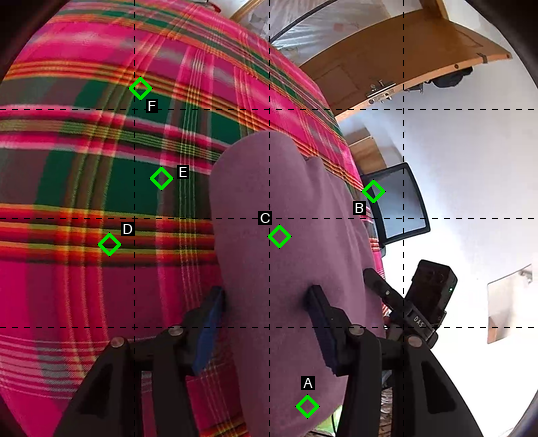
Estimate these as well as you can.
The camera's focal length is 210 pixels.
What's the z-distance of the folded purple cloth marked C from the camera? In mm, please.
114mm

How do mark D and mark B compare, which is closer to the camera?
mark D

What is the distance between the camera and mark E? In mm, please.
120mm

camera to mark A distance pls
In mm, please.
97mm

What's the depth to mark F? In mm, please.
115mm

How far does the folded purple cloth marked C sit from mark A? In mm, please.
113mm

